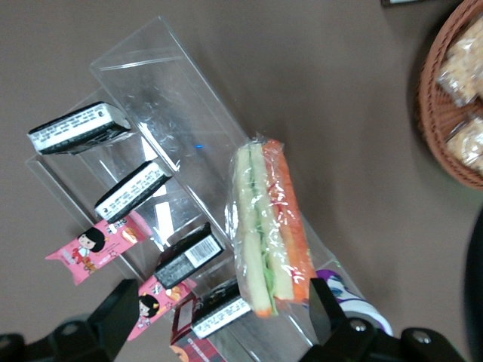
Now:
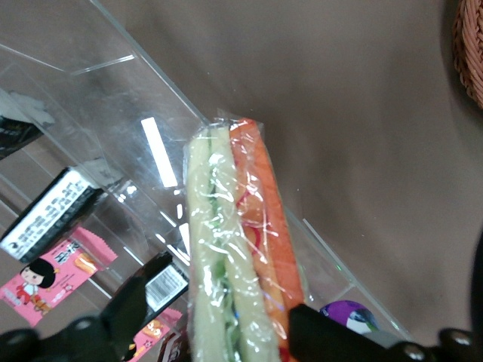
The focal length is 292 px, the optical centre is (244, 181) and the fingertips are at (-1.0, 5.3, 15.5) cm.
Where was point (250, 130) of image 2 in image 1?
[276, 146]
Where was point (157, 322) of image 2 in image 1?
[178, 288]
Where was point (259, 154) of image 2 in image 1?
[281, 162]
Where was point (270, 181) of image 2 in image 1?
[287, 179]
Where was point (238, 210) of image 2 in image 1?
[268, 192]
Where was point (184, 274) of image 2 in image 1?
[219, 243]
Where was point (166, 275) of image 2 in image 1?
[206, 242]
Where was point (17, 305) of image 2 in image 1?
[71, 264]
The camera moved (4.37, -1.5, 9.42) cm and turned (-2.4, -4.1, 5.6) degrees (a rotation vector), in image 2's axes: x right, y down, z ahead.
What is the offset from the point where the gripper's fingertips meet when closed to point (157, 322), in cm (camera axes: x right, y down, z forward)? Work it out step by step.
Match in image 1: (178, 288)
Lens distortion: small
With the camera's turn undone = (178, 288) rotated by (2.4, 4.1, -5.6) degrees = (210, 278)
Disparity in x = 210 - 157 = 53 px
Pixels from centre = 210 - 244 = -34 px
Depth = (focal length × move right - pixels from centre × move ahead) / disparity = (292 × 4.37 - (-34) × 9.42) / 53 = (1276.04 - (-320.28)) / 53 = 1596.32 / 53 = 30.1 cm
Right of the camera ≈ -9.2 cm
Down from the camera ≈ 14.8 cm
From the fingertips = (right, down, depth) - fingertips = (-9.2, 14.8, 30.1) - (-1.0, 5.3, 15.5) = (-8.2, 9.5, 14.6) cm
Between the fingers? no
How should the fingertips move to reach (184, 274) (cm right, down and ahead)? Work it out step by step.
Match in image 1: (219, 243)
Lens distortion: small
With the camera's turn undone = (219, 243) rotated by (2.4, 4.1, -5.6) degrees = (246, 231)
Disparity in x = 246 - 184 = 62 px
Pixels from centre = 246 - 244 = 2 px
Depth = (focal length × move right - pixels from centre × move ahead) / disparity = (292 × 4.37 - 2 × 9.42) / 62 = (1276.04 - 18.84) / 62 = 1257.2 / 62 = 20.3 cm
Right of the camera = (x - centre x) × depth / focal length = (184 - 244) × 20.3 / 292 = -4.2 cm
Down from the camera = (y - centre y) × depth / focal length = (274 - 181) × 20.3 / 292 = 6.5 cm
From the fingertips = (right, down, depth) - fingertips = (-4.2, 6.5, 20.3) - (-1.0, 5.3, 15.5) = (-3.2, 1.2, 4.8) cm
Between the fingers? no
